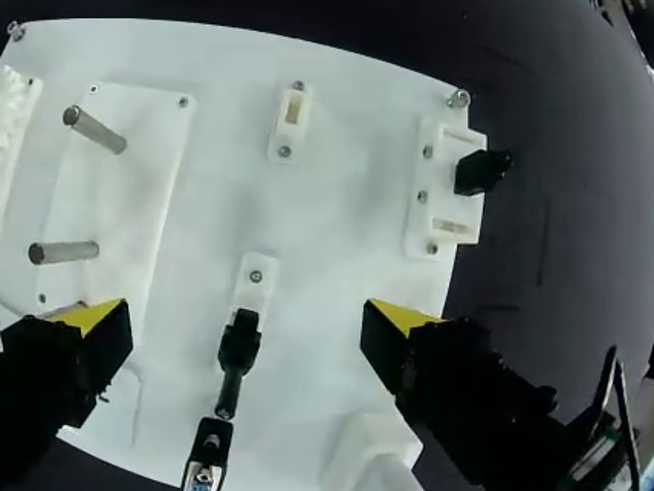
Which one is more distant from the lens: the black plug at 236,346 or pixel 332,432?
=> pixel 332,432
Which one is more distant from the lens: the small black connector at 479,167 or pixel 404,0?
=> pixel 404,0
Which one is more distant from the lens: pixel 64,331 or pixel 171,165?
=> pixel 171,165
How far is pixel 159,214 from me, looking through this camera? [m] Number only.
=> 0.124
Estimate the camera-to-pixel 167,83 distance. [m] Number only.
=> 0.125
